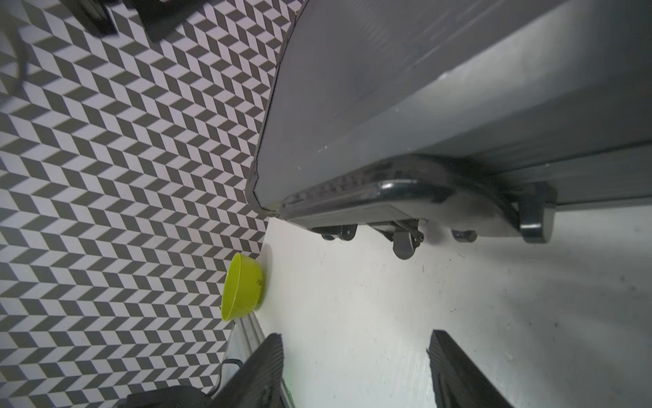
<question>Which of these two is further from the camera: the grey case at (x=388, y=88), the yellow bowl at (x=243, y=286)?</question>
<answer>the yellow bowl</answer>
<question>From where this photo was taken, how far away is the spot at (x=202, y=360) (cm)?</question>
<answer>52.7 cm</answer>
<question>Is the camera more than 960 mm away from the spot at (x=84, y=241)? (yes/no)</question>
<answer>no</answer>
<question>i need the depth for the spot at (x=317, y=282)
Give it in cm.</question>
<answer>28.4 cm</answer>
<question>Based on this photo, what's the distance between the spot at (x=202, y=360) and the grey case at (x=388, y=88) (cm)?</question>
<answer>65.9 cm</answer>
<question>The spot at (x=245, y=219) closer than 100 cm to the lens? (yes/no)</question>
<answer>yes</answer>
